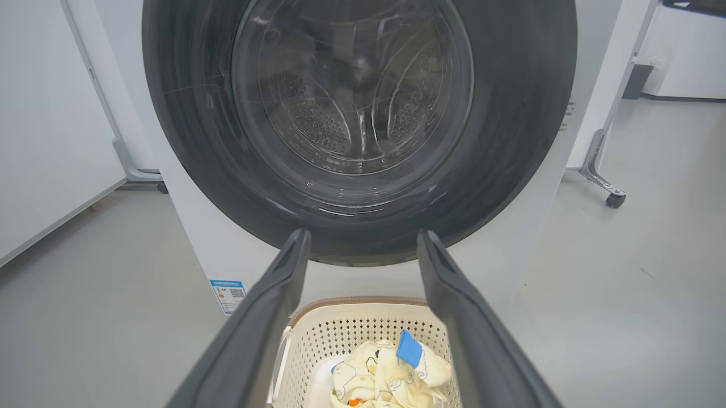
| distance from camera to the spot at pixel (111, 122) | 101.0cm |
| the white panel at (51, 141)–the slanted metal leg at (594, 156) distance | 187.6cm |
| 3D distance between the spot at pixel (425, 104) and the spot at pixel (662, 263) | 87.2cm |
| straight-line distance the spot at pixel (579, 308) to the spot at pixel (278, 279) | 78.3cm |
